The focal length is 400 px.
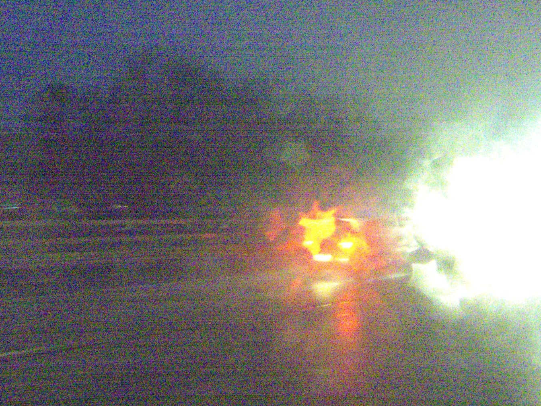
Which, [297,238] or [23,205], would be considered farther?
[23,205]

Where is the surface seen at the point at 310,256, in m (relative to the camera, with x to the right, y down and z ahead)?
(0.82, 1.07, 8.30)

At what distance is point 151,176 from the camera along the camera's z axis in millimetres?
41960

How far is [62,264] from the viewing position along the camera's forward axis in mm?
8897

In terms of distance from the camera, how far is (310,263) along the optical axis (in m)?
8.26

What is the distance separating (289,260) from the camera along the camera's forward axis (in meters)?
8.43

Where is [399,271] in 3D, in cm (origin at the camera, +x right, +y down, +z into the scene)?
(314, 162, 996)

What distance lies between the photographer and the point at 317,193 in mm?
46415

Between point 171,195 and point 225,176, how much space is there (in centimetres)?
617

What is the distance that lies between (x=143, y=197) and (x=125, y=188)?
218 centimetres

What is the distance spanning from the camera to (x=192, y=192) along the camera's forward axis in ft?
147

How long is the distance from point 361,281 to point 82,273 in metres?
6.70

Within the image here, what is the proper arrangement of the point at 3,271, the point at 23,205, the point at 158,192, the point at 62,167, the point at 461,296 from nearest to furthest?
the point at 461,296
the point at 3,271
the point at 23,205
the point at 158,192
the point at 62,167

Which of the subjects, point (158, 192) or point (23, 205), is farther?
point (158, 192)

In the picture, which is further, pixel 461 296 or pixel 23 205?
pixel 23 205

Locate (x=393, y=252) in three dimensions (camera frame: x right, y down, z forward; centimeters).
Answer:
(296, 115, 981)

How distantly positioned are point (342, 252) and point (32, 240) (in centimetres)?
704

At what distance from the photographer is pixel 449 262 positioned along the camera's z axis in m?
12.0

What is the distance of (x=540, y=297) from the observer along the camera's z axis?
6956 mm

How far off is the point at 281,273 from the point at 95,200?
40017 mm

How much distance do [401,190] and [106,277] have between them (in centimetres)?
5093

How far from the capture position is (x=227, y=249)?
11.6m

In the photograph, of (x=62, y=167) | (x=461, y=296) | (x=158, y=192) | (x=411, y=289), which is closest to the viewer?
(x=461, y=296)
